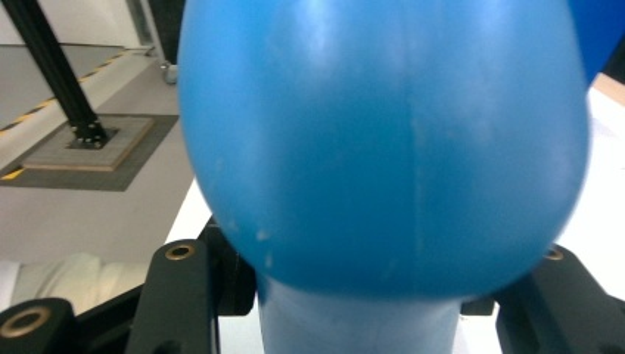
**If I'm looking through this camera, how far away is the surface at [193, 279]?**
6.6 centimeters

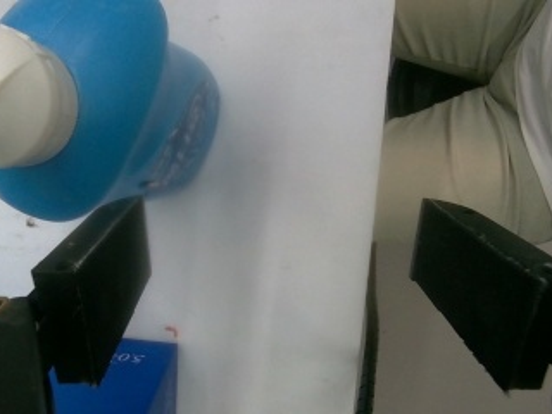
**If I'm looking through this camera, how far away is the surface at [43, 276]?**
6.3 centimeters

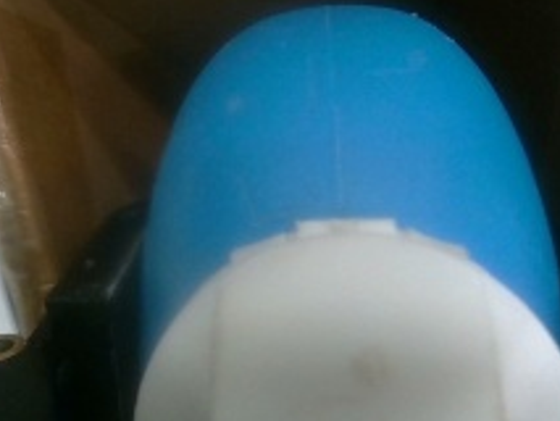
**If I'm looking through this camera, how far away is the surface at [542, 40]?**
11.3 centimeters

